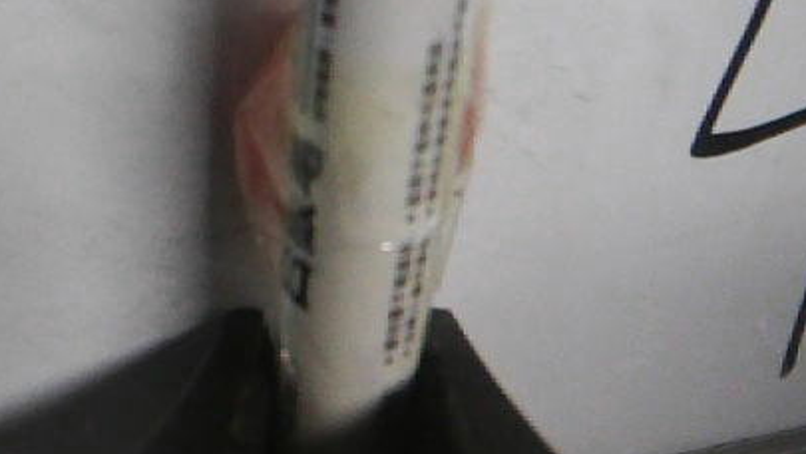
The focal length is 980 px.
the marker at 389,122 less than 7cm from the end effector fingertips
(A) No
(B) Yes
(B)
